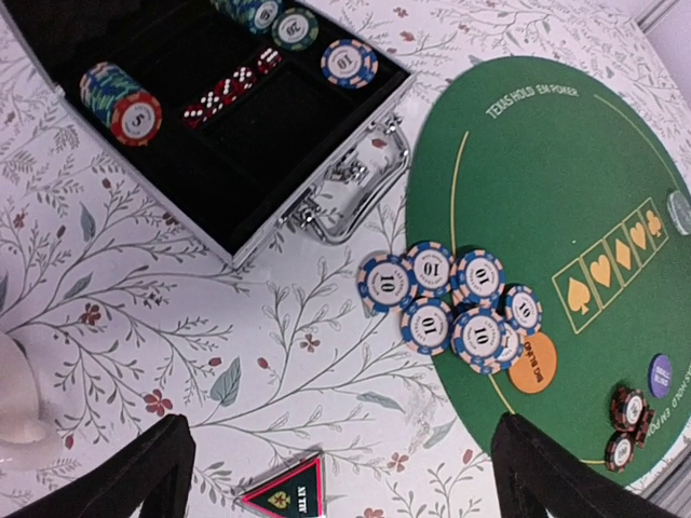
the depth at pixel <366, 439>?
=> Around 222 mm.
Range to the black triangular marker at <286, 491>?
=> Maybe 200 mm.
What distance is the blue-edged poker chips at <478, 277> from the camera at?
=> Estimated at 252 mm.
Looking at this photo, what's the depth of the orange button at <532, 363>?
=> Approximately 249 mm.
Which has the lower depth value, pixel <371, 37> or pixel <249, 144>?
=> Pixel <249, 144> is nearer the lens.
pixel <590, 250> or pixel <416, 432> nearer to camera
=> It looks like pixel <416, 432> is nearer.
Find the distance between the blue-edged poker chips at <478, 277> and the orange button at <532, 363>.
=> About 83 mm apart.
What's the z-distance of pixel <69, 254> from the camera?
=> Roughly 215 mm.
